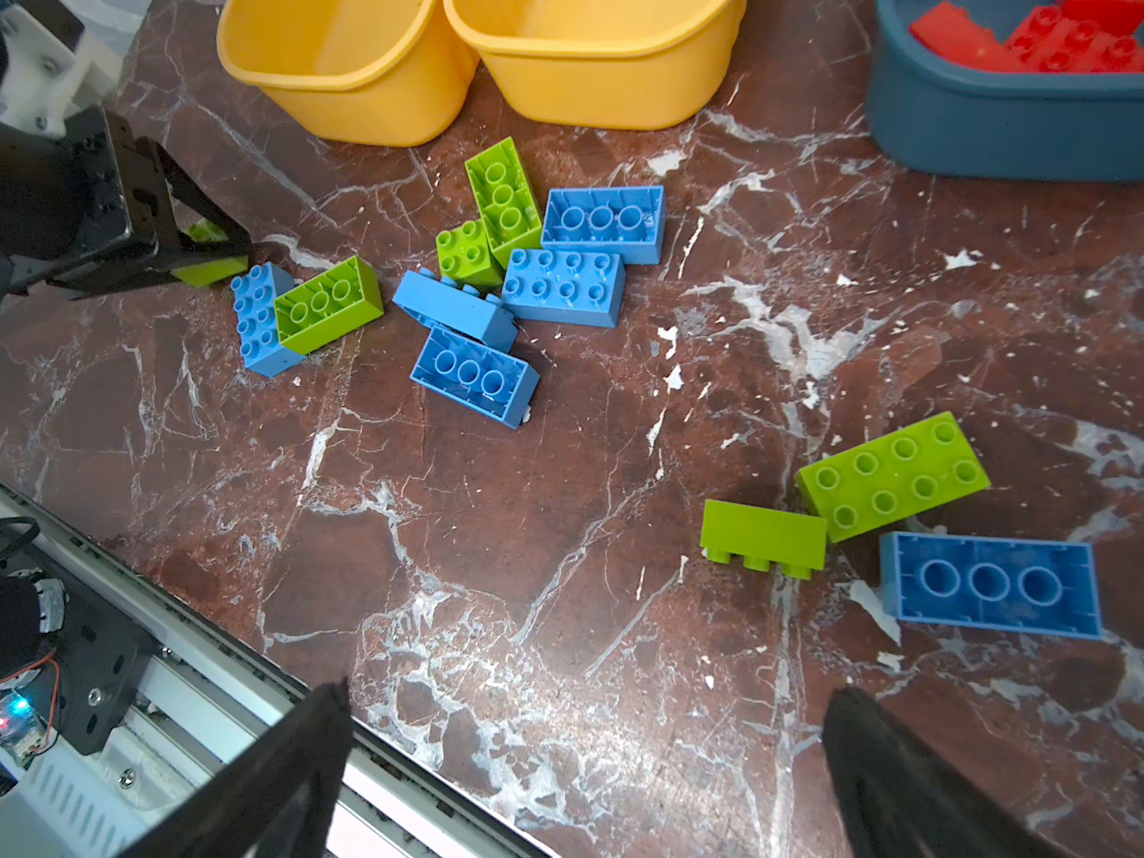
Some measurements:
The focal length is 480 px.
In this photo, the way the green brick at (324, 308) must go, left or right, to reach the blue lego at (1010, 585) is right.
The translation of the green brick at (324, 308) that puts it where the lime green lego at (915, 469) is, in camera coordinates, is 297 millimetres right, 86 millimetres down and 99 millimetres back.
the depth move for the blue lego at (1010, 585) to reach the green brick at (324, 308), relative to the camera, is farther
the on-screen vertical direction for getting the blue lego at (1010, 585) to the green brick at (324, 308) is up
